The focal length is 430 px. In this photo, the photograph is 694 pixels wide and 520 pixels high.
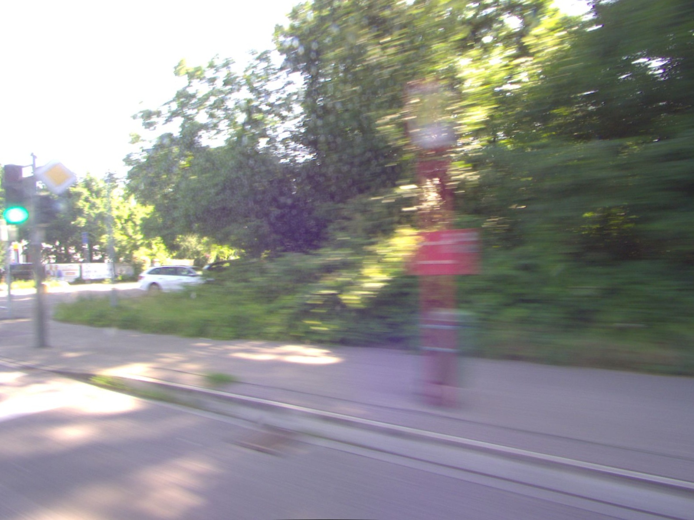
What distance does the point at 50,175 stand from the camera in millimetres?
8169

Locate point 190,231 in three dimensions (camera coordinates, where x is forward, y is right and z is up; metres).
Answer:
(19.24, -7.23, 1.25)

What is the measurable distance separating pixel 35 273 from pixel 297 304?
1106 inches

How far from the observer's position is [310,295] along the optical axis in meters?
8.35

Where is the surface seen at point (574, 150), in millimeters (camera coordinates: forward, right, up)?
(5923, 3045, 1414)

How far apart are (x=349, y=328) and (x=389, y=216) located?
4350 mm

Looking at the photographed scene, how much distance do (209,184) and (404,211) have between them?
8.70 metres

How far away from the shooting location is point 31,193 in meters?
8.13

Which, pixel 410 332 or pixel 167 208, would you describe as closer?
pixel 410 332

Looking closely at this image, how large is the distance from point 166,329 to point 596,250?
950cm

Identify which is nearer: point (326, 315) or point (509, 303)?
point (509, 303)

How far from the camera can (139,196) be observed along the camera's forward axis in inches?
837

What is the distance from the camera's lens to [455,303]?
24.3 feet

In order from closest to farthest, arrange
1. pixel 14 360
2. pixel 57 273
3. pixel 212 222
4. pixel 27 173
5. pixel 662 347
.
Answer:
pixel 662 347
pixel 14 360
pixel 27 173
pixel 212 222
pixel 57 273

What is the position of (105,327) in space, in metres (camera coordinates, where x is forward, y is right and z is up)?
(10.82, -6.35, -1.72)

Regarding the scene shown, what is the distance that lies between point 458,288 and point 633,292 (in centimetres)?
252

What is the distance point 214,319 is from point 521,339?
6065mm

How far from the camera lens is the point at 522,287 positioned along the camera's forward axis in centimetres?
749

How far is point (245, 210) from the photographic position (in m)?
16.9

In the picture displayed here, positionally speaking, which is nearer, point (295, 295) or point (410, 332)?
point (410, 332)

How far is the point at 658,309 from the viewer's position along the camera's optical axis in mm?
6498

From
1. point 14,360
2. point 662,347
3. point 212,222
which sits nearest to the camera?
point 662,347

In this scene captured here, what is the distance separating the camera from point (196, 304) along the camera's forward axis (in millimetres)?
11720
